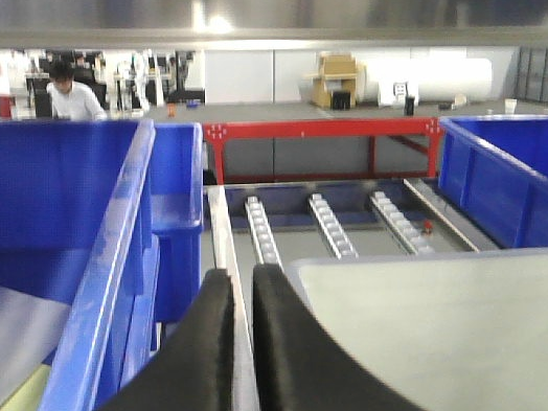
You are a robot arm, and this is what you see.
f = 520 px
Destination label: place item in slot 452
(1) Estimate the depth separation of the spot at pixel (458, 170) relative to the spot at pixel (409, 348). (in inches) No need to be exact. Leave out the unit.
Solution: 24
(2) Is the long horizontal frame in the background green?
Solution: No, the long horizontal frame in the background is red.
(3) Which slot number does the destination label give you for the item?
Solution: The label gives slot 452.
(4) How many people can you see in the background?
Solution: One person.
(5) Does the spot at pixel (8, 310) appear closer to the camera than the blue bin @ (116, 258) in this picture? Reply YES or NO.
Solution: NO
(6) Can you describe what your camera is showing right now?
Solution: Your dark gripper fingers point into an industrial work area with blue bins, a pale flat surface, roller tracks and a red frame, with a person at the back left.
